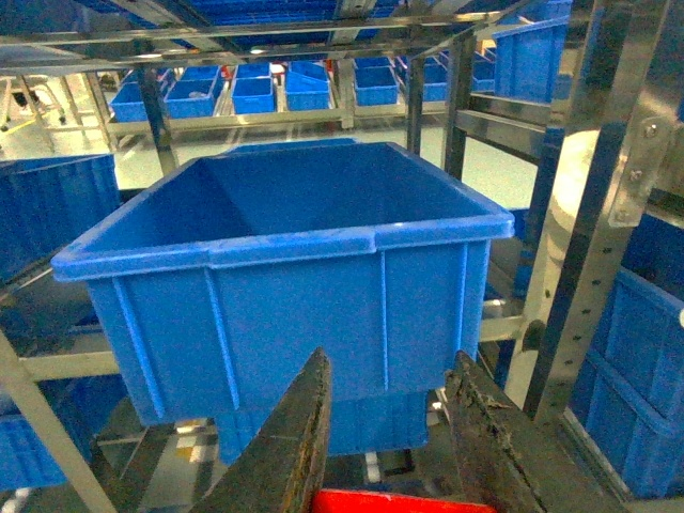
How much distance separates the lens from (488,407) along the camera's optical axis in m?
0.077

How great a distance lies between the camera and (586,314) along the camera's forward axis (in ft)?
1.987

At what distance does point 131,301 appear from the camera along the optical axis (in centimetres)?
33.0

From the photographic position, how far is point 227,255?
0.308 m

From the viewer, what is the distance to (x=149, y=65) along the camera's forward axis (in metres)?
0.933

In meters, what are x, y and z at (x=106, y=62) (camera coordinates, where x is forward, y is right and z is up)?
(0.826, -0.478, 0.395)

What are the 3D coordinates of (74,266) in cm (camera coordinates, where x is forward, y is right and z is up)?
(30.6, -20.0, -0.1)

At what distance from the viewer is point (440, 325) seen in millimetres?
375

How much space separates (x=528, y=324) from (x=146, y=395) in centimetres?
45.7

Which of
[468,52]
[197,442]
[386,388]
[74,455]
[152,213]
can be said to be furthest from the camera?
[197,442]

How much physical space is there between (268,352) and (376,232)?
0.455ft

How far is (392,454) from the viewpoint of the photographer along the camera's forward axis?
3.612 feet

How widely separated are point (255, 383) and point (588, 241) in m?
0.445

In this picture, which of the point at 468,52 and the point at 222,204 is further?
the point at 468,52

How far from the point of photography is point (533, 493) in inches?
2.47

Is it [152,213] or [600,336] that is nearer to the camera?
[152,213]

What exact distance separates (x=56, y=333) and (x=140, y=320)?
32.8 centimetres

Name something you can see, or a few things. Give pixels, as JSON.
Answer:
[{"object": "red block", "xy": [395, 500]}]
